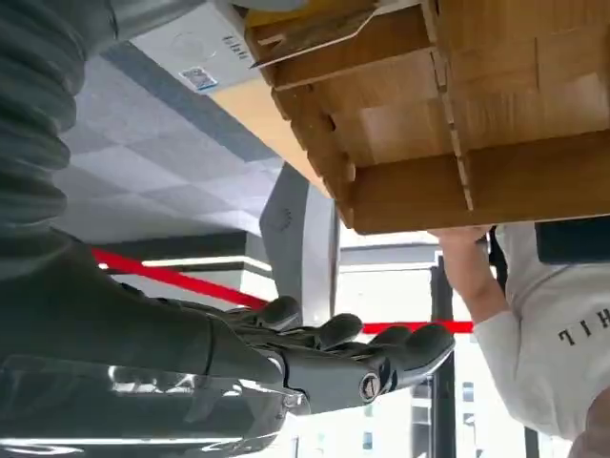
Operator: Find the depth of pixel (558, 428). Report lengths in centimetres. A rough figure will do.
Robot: Approximately 78 cm.
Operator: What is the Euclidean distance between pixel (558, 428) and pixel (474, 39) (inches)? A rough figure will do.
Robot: About 34 in, straight-line.
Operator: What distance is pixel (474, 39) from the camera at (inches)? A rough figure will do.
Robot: Somewhere near 9 in.
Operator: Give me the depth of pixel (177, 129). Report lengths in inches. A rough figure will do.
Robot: I'd estimate 84 in.
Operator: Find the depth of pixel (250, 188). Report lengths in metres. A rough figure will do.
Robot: 2.79 m.
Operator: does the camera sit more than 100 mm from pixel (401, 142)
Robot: Yes.
